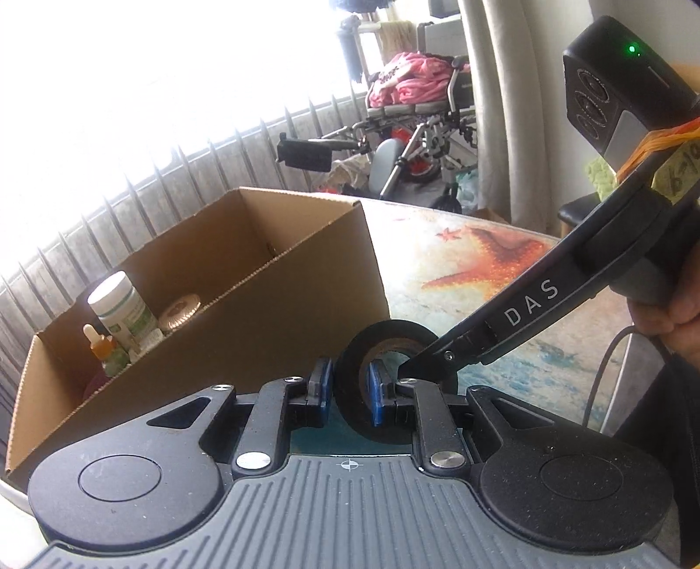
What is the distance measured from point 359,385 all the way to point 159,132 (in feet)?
5.353

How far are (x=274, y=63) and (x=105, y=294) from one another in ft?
5.410

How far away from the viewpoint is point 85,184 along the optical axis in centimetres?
110.7

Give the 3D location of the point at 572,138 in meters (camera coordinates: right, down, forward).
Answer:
(0.718, -0.488, 0.813)

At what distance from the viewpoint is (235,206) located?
34.8cm

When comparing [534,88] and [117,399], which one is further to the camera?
[534,88]

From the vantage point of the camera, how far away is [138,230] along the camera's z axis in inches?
52.94

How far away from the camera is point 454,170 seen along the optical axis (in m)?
1.124

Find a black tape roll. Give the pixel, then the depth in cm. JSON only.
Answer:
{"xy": [385, 346], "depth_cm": 15.5}

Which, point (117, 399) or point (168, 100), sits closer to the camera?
point (117, 399)

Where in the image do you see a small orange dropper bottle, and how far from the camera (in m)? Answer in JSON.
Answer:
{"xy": [99, 342], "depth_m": 0.210}

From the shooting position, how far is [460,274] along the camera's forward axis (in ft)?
0.952

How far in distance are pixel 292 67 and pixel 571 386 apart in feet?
5.984

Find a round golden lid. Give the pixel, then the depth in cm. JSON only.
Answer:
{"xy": [180, 307], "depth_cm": 29.0}

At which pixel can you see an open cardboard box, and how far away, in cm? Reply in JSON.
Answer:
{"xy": [245, 315], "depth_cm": 16.9}

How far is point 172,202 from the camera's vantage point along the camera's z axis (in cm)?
140.3

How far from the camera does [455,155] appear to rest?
1.263 m

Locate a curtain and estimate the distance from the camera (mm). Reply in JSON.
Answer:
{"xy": [499, 88], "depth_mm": 845}

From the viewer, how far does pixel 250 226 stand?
365 mm

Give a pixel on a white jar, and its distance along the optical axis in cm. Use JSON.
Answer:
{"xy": [123, 307], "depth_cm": 23.6}

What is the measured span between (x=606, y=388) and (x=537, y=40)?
3.450 ft

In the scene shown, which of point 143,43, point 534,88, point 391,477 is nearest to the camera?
point 391,477

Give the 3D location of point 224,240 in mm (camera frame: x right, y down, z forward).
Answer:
(-146, -53, 349)
